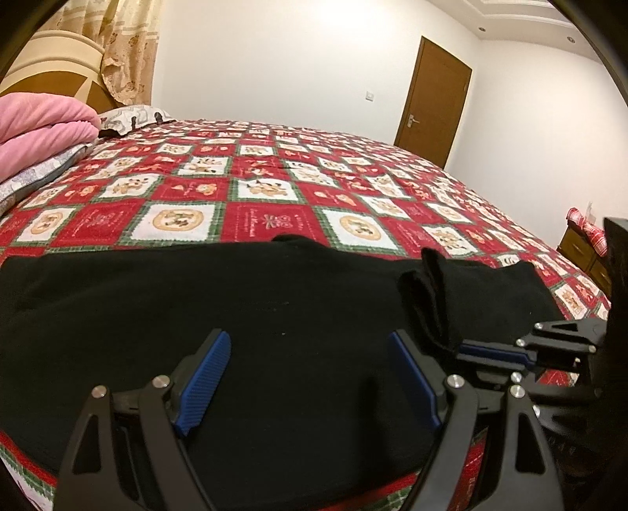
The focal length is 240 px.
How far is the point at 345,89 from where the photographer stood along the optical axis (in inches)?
74.05

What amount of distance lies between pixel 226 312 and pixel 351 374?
75mm

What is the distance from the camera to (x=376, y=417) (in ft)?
0.33

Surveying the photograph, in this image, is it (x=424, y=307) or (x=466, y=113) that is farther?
(x=466, y=113)

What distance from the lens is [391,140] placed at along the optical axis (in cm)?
232.5

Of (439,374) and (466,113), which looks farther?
(466,113)

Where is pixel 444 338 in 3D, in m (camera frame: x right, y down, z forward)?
(0.093, 0.048, 0.139)

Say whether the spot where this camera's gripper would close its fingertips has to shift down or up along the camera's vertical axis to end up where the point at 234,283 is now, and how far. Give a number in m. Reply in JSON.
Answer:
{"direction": "up", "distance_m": 0.025}

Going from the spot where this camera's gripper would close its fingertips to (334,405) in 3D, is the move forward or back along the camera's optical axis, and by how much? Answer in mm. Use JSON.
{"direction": "back", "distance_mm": 28}

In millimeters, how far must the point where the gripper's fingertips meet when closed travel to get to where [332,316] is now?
19

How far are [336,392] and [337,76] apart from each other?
256.2 centimetres

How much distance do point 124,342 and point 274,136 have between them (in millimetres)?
825

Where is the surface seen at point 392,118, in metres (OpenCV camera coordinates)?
(0.947, -1.645, 2.162)

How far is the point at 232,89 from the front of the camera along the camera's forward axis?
5.424 ft

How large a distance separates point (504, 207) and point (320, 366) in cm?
279.7

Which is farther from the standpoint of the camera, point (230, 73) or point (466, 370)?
point (230, 73)

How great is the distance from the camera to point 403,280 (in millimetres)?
176

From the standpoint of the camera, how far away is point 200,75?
147.3 centimetres

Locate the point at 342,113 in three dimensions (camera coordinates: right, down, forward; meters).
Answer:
(0.362, -1.562, 2.044)

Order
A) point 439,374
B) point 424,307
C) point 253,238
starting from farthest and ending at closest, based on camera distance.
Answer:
point 253,238 > point 424,307 > point 439,374

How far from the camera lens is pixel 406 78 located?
1848 millimetres

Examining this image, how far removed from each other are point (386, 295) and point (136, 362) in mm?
160

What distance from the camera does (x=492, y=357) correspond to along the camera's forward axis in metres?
0.11

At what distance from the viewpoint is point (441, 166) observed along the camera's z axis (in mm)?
2620

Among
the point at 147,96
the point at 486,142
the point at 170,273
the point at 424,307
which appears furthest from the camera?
the point at 486,142

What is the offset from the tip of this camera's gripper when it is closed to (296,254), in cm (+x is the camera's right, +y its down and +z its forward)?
(-0.7, -4.4, 3.4)

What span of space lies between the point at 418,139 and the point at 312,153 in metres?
2.48
